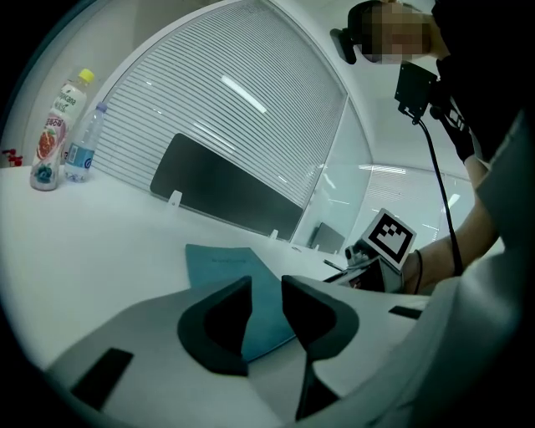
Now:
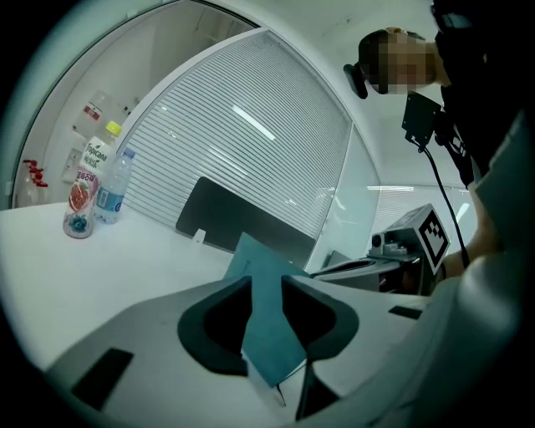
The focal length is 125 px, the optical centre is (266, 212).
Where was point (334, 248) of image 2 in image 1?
[322, 221]
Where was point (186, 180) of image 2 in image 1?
[164, 140]
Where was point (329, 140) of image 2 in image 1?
[322, 112]
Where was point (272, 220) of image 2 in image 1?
[257, 186]
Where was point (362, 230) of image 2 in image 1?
[351, 209]
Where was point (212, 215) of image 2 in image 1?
[190, 177]
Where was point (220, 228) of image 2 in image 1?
[198, 191]
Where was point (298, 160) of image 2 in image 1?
[287, 127]
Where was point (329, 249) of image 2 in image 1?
[317, 221]
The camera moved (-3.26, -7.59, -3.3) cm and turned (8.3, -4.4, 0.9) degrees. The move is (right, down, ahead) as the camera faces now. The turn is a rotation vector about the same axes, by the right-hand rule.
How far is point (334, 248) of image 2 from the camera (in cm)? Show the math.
Match in image 1: (322, 221)
Lens distortion: too large to triangulate
Estimated depth ≈ 104.1 cm
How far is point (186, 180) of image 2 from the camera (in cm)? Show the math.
Match in image 1: (164, 140)
Lens distortion: too large to triangulate
Estimated depth ≈ 45.4 cm
